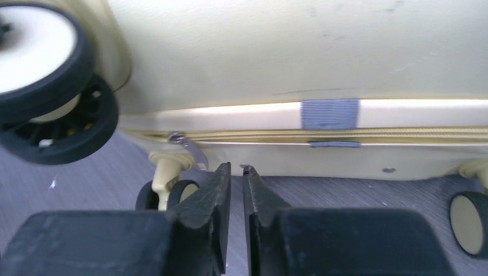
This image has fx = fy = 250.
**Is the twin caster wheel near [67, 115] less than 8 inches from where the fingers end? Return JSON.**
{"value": true}

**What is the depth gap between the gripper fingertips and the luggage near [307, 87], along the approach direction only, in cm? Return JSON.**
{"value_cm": 2.9}

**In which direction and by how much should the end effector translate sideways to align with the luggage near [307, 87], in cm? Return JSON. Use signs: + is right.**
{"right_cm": 4.0}

